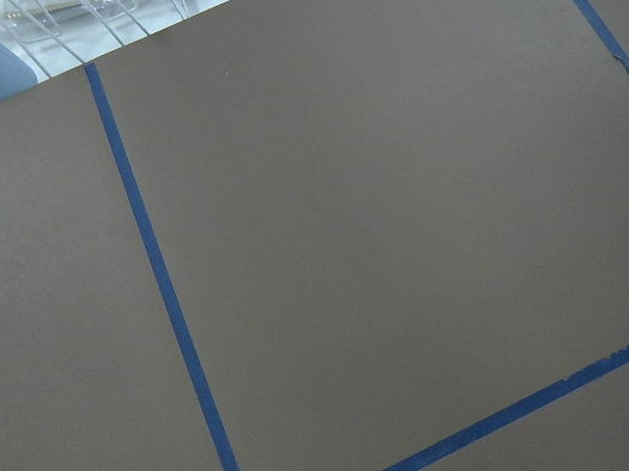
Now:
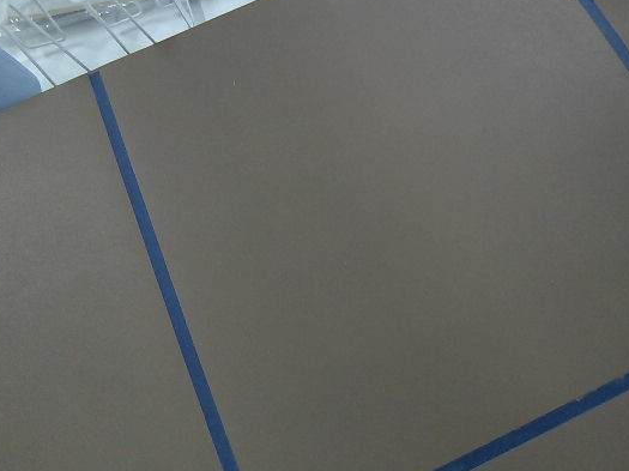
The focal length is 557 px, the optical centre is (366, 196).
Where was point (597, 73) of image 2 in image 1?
[583, 60]
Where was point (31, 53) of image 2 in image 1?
[29, 47]
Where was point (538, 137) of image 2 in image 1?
[526, 123]
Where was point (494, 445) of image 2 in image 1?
[482, 423]
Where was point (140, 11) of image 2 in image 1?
[136, 6]
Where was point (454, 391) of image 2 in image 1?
[444, 371]
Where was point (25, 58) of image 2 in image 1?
[23, 52]
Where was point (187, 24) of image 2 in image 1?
[181, 17]
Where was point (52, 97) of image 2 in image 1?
[48, 88]
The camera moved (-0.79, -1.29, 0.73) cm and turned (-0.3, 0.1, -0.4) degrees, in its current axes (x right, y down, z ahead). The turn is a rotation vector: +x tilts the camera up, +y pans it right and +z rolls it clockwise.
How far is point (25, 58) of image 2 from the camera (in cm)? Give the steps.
In image 1: (23, 52)
Lens distortion: small
Without the rotation = (23, 52) rotated by (0.3, -0.1, 0.4) degrees = (22, 46)
Shift in y = 46 - 58 = -12 px
Pixels from centre = 46 - 196 = -150 px
Depth = (focal length * move down - pixels from centre * move ahead) / shift = (557 * (-1.29) - (-150) * 0.73) / (-12) = (-718.53 - (-109.5)) / (-12) = -609.03 / (-12) = 50.8 cm
